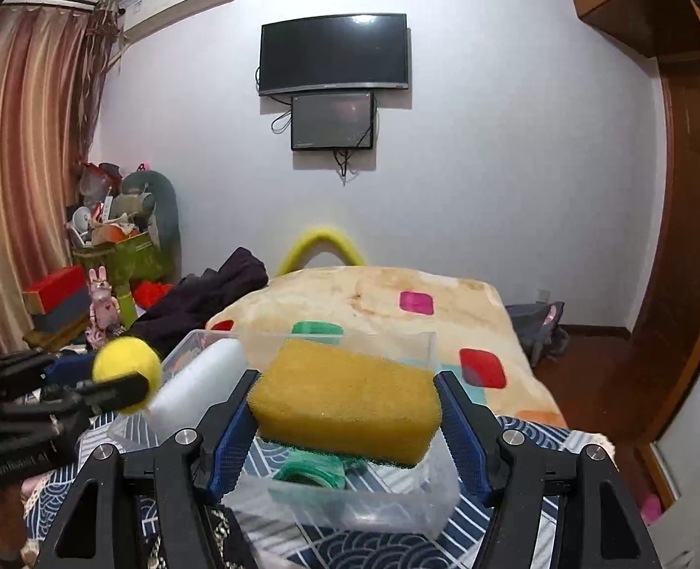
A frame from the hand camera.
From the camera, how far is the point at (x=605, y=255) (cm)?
136.0 cm
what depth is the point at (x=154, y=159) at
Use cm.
148.0 cm
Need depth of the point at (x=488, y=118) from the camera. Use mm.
1225 mm
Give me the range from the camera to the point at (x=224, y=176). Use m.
1.495 m
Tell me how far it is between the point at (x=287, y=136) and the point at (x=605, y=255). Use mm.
1935 mm
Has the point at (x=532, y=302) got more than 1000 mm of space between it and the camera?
Yes
